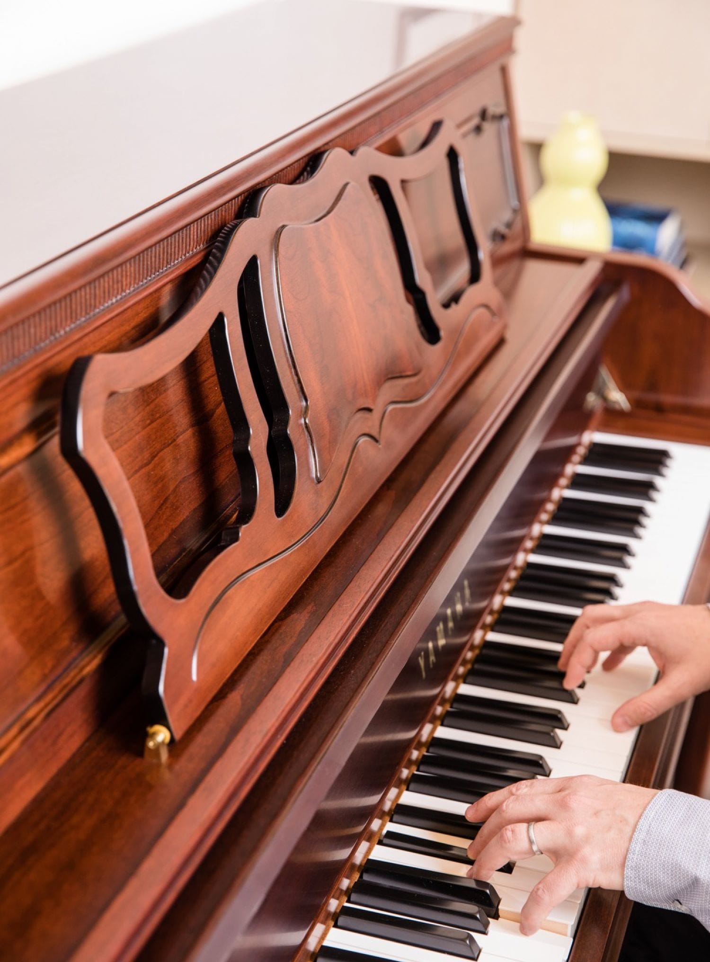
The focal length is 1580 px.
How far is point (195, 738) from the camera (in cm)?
93.4
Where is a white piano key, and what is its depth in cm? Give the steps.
Pixel: (530, 699)
Edges: (459, 690), (618, 703)
Apparent span = sqrt((618 - 459)^2 + (703 - 690)^2) = 160 px
Real span: about 12.8 cm
Depth = focal length * real span / apparent span = 1580 * 12.8 / 160 = 126.4 cm
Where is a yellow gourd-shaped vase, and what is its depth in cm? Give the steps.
Pixel: (572, 188)
Edges: (569, 246), (575, 111)
Apparent span = sqrt((575 - 569)^2 + (246 - 111)^2) = 135 px
Real span: about 19.7 cm
Depth = focal length * real span / apparent span = 1580 * 19.7 / 135 = 230.6 cm
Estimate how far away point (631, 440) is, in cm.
172.6
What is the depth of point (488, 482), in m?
1.281
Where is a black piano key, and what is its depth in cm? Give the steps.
Pixel: (420, 905)
Edges: (351, 891), (488, 921)
Apparent span = sqrt((488 - 351)^2 + (921 - 891)^2) = 140 px
Real span: about 9.3 cm
Depth = focal length * real span / apparent span = 1580 * 9.3 / 140 = 105.0 cm
